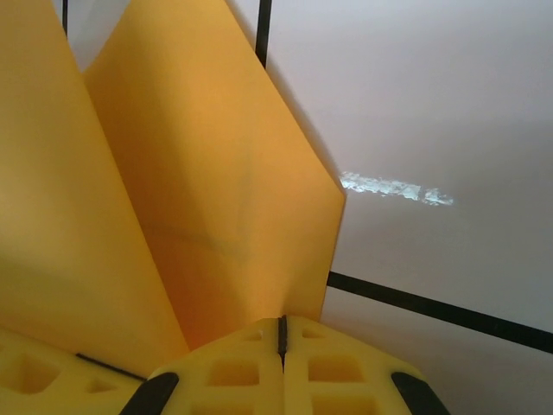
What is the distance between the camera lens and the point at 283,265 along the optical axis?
0.307 feet

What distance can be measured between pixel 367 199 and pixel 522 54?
4.0 centimetres

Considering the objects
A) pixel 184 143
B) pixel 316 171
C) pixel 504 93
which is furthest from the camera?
pixel 184 143

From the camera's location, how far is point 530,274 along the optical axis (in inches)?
2.60

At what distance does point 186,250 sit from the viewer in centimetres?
11.3

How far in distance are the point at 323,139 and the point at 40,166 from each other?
6.7 centimetres

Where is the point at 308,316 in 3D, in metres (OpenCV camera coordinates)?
(0.009, 0.028, 0.091)

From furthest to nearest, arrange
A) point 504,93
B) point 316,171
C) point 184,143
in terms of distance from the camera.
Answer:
point 184,143 > point 316,171 > point 504,93

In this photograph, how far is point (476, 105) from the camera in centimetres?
6.8

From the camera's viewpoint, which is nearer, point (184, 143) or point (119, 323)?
point (119, 323)

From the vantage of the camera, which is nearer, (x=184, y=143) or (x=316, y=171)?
(x=316, y=171)

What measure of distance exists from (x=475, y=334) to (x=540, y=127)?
43 mm

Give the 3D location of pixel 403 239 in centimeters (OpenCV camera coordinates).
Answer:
(2.9, 0.7, 7.8)

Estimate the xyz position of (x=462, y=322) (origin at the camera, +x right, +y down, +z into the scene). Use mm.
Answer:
(40, 24, 73)

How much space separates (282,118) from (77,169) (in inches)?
2.05

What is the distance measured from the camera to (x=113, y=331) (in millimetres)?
81

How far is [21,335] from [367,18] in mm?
109

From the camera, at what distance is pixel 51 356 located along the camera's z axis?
0.077 meters

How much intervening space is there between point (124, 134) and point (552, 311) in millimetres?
132

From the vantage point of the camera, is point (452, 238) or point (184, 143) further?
point (184, 143)

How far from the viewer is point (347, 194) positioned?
0.275ft

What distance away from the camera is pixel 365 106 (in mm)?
80

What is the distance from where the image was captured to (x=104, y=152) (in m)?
0.087
